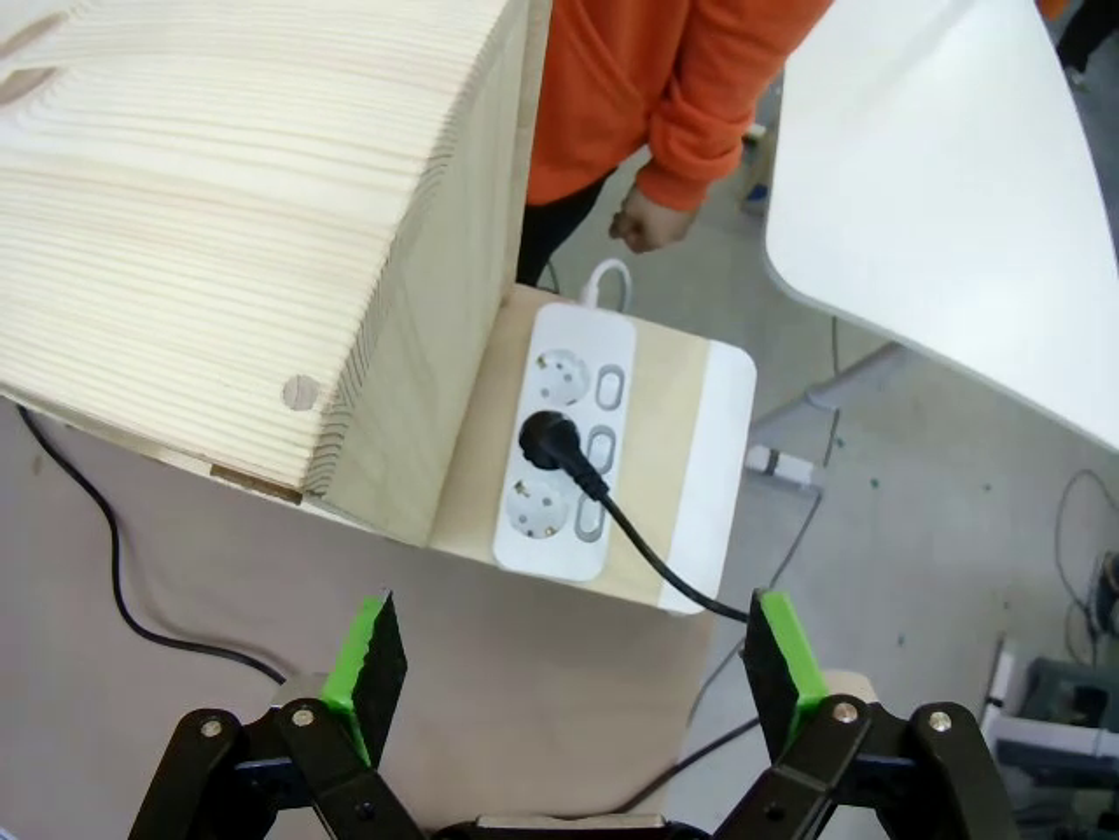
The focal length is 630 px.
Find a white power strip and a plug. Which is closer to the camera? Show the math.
White power strip: at (553, 532), depth ≈ 41.0 cm
Plug: at (549, 433), depth ≈ 36.3 cm
Compare the depths: 36.3 < 41.0
Closer to the camera: plug
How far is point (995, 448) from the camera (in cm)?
156.4
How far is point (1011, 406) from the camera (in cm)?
160.6
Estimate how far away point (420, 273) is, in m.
0.17
